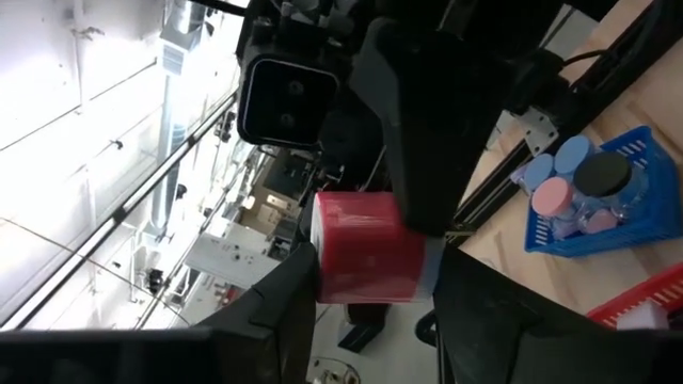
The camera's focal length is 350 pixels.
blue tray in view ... True
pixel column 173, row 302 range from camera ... 15.1 ft
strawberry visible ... False
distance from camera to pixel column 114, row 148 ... 12.5 ft
